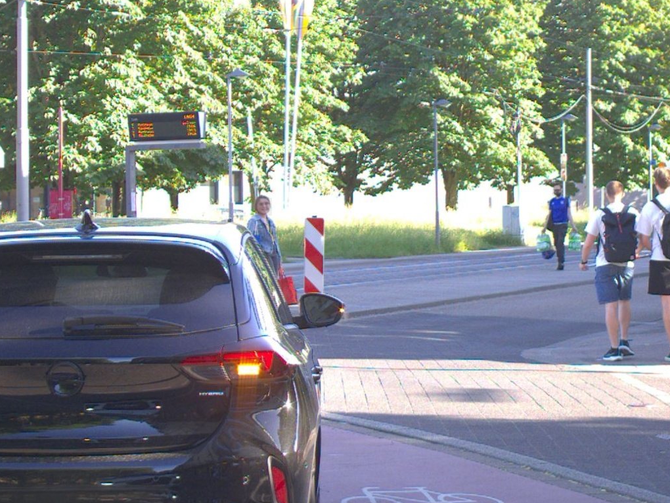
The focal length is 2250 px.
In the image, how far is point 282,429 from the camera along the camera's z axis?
7.43 metres

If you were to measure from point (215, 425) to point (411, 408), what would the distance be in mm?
9070

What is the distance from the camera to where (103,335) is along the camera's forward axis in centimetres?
736

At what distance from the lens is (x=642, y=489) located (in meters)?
11.8

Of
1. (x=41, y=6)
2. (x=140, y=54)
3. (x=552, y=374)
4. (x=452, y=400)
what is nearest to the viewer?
(x=452, y=400)

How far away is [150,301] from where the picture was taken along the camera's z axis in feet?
25.1

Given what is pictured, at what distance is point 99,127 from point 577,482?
48.3 meters

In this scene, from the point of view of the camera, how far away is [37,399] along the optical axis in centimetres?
732

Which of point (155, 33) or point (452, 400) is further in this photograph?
point (155, 33)

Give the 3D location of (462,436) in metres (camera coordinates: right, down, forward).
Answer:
(0.81, 1.17, 14.29)

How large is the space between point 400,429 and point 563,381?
15.9 feet

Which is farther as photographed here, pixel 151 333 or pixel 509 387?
pixel 509 387

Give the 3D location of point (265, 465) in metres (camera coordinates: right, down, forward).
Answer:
(-0.23, 0.70, 7.43)

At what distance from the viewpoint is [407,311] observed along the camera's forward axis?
98.9 feet

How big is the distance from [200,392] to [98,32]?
54625 millimetres

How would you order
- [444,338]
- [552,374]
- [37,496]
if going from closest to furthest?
[37,496], [552,374], [444,338]

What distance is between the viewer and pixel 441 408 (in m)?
16.4

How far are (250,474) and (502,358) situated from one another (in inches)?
580

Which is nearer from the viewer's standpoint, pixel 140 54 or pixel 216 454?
pixel 216 454

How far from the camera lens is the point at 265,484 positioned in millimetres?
7385

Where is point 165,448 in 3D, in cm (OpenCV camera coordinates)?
(-56, 64, 736)

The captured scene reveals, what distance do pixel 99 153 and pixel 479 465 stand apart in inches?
1853

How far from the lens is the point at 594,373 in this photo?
2025 cm
